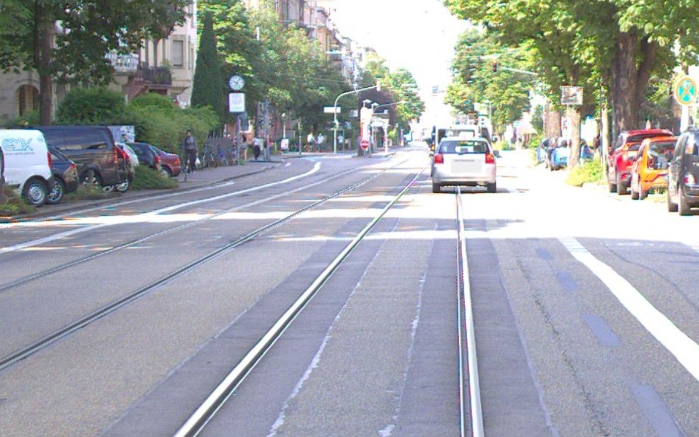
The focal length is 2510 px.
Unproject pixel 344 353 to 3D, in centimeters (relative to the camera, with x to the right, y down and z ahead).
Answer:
(-4, 100, 1868)

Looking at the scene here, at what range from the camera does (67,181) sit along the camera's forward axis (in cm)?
5557

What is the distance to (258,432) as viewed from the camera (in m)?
13.5

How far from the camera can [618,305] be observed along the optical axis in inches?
923

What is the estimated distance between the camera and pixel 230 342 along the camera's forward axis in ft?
62.8

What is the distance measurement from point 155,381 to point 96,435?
286cm

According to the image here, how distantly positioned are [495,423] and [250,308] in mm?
9170

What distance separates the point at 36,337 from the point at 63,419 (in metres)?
5.87

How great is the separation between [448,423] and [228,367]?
374 centimetres

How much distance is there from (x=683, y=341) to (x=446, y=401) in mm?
4977

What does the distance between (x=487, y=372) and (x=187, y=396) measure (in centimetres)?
268

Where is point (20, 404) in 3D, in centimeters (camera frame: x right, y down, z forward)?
(-196, 110, 1510)

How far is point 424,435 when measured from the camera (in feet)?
43.7

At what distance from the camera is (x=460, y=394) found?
15.3 metres

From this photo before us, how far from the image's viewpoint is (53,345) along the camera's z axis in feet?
63.1

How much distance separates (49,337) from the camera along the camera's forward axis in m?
20.1

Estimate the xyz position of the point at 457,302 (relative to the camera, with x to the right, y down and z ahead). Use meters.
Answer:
(1.03, 0.80, 23.98)

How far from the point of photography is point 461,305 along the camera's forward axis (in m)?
23.4
